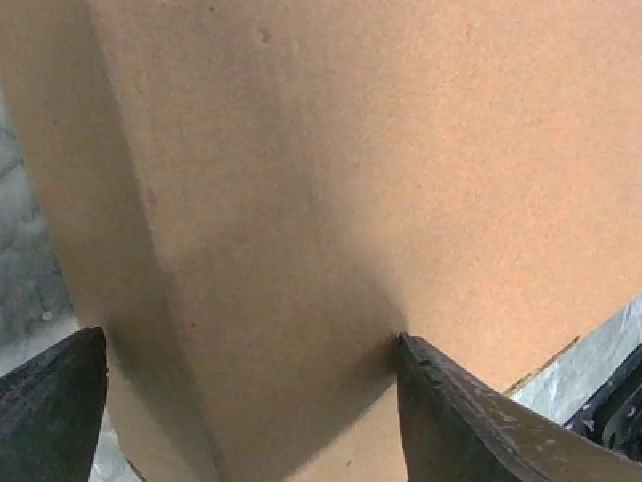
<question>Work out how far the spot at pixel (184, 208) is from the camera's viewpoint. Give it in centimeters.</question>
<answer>10.8 cm</answer>
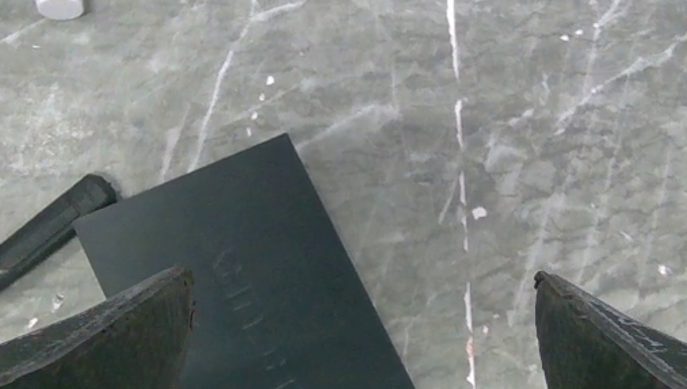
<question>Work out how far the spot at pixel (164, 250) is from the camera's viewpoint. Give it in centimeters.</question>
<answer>25.4 cm</answer>
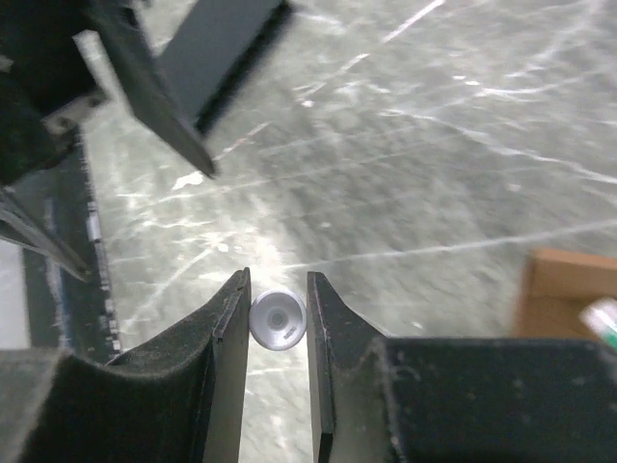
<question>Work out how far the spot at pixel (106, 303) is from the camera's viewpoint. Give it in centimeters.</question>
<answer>40.0 cm</answer>
